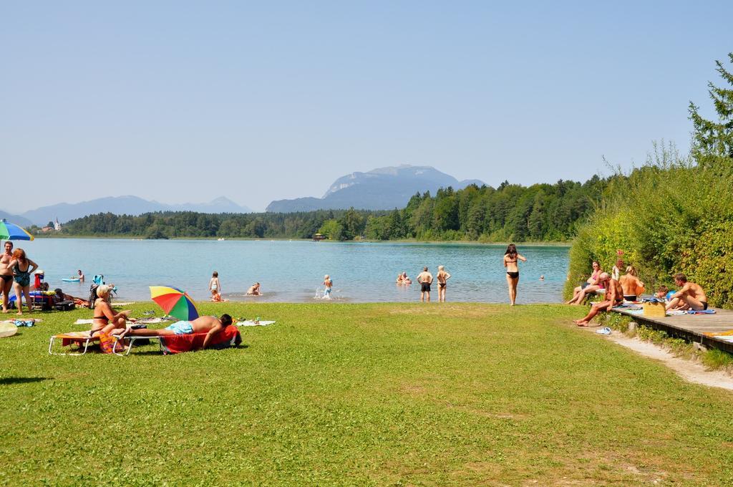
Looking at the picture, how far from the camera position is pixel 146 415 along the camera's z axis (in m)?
7.43

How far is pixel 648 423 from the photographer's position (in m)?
7.32

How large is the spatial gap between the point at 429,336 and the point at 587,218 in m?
19.0

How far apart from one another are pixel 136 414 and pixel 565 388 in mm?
5722

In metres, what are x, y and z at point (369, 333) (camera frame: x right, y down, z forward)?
(0.06, 2.00, 14.23)

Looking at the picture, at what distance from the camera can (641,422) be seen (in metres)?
7.36

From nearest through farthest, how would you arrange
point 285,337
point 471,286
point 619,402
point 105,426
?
point 105,426 < point 619,402 < point 285,337 < point 471,286

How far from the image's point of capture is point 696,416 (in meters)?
7.62

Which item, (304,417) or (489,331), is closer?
(304,417)

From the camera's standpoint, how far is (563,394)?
8672 mm

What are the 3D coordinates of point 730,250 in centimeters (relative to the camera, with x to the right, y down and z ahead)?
(920, 17, 1619)

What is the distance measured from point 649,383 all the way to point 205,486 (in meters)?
6.84

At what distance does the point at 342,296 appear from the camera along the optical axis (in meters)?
37.1

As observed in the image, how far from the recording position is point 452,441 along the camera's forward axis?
662cm

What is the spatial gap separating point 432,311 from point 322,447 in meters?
12.1

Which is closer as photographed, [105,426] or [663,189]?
[105,426]

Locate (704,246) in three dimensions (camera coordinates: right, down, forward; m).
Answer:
(9.12, 0.09, 17.30)

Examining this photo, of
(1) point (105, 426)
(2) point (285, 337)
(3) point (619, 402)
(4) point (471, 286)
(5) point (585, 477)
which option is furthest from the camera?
(4) point (471, 286)

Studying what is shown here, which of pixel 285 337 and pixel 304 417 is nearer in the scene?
pixel 304 417

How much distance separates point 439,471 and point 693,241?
1496 centimetres

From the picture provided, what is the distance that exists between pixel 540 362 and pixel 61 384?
747 centimetres

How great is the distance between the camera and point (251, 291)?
37.1 metres

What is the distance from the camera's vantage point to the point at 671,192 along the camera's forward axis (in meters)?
18.8
